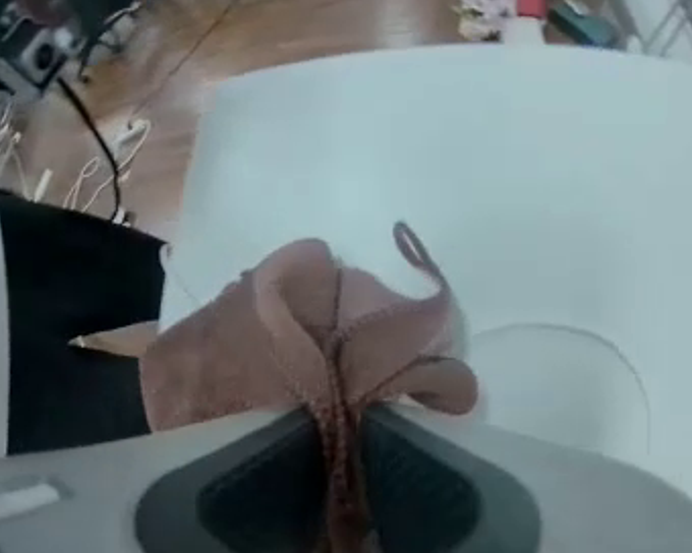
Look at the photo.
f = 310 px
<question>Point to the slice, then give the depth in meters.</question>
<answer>I can't tell, because I don't see any slice.</answer>
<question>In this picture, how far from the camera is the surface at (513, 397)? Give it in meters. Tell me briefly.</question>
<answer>The depth of the surface at (513, 397) is 0.139 m.</answer>
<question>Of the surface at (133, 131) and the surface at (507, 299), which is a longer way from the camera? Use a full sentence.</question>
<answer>Comparing how far the surface at (133, 131) and the surface at (507, 299) are from the camera, the farther is the surface at (133, 131).</answer>
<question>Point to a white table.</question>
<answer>(564, 212)</answer>
